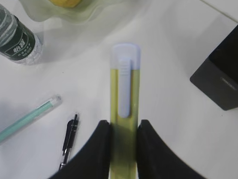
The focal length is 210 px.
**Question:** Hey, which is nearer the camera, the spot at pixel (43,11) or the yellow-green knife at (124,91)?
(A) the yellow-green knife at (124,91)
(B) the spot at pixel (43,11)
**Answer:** (A) the yellow-green knife at (124,91)

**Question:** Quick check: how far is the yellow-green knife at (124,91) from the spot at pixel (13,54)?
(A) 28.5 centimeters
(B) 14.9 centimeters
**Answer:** (A) 28.5 centimeters

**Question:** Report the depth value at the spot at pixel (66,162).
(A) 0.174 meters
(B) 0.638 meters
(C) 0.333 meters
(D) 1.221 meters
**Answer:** (C) 0.333 meters

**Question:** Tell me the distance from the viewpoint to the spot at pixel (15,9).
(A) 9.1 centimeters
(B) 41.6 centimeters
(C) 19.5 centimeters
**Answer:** (B) 41.6 centimeters

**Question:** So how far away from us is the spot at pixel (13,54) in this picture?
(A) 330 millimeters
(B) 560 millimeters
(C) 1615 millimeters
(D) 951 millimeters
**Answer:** (A) 330 millimeters

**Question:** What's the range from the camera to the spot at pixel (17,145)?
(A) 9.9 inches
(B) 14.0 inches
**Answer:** (B) 14.0 inches

